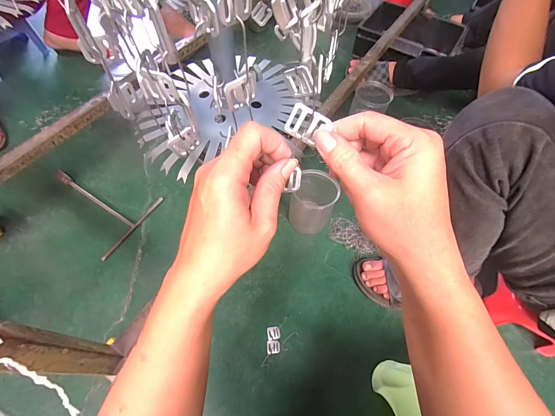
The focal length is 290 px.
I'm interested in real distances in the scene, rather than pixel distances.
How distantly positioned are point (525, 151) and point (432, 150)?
234mm

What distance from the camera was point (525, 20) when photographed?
400 millimetres

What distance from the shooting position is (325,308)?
0.641 meters

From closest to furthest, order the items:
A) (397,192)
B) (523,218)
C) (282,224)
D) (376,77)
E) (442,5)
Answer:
(397,192)
(523,218)
(282,224)
(376,77)
(442,5)

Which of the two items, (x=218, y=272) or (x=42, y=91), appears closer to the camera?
(x=218, y=272)

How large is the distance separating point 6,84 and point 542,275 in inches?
62.29

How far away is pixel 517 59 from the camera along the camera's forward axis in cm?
40.2

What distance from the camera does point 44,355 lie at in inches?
10.90

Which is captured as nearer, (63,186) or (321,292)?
(321,292)

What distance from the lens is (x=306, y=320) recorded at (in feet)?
2.040

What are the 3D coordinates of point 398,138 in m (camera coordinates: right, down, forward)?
(0.074, -0.043, 0.178)

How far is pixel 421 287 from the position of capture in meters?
0.177

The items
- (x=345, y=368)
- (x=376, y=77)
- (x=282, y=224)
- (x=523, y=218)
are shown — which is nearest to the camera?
(x=523, y=218)

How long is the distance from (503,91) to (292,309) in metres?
0.517

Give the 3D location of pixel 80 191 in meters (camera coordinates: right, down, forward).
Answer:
(-0.511, -0.042, 0.751)

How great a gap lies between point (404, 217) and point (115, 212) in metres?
0.752

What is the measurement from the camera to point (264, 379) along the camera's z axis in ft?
1.847

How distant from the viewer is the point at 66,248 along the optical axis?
69.1 cm

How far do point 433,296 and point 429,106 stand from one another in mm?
1025

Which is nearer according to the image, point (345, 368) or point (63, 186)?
point (345, 368)

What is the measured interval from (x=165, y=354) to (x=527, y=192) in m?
0.412

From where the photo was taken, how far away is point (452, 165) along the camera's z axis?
36.9 cm

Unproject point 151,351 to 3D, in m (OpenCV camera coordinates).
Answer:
(-0.085, 0.097, 0.196)
